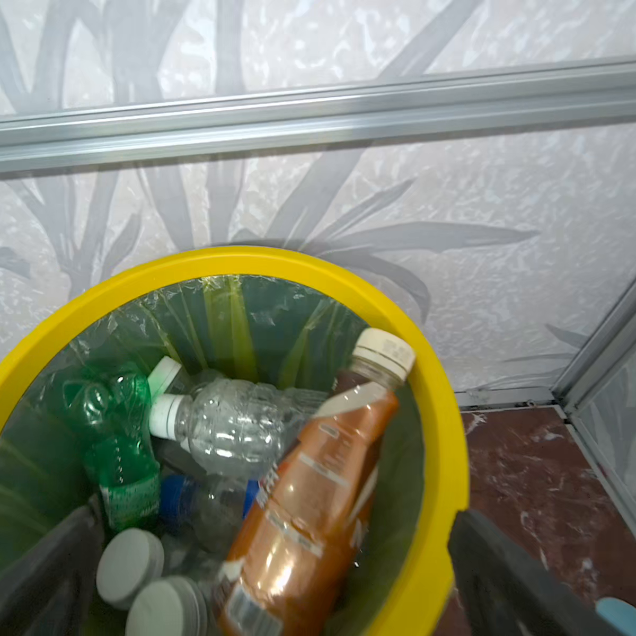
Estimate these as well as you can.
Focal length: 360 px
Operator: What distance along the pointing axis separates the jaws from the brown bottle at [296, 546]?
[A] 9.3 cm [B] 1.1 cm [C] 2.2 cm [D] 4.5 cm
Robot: [D] 4.5 cm
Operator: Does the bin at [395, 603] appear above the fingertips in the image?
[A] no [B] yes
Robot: [A] no
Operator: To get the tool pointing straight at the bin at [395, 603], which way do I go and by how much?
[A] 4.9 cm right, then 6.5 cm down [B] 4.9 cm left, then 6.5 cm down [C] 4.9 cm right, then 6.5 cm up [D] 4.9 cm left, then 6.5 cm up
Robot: [A] 4.9 cm right, then 6.5 cm down
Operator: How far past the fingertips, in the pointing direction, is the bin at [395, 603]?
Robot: 1.4 cm.
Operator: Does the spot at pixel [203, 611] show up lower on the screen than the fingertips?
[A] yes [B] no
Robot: [A] yes
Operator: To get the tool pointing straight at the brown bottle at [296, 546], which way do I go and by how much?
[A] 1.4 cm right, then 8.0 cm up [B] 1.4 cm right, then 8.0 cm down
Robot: [B] 1.4 cm right, then 8.0 cm down
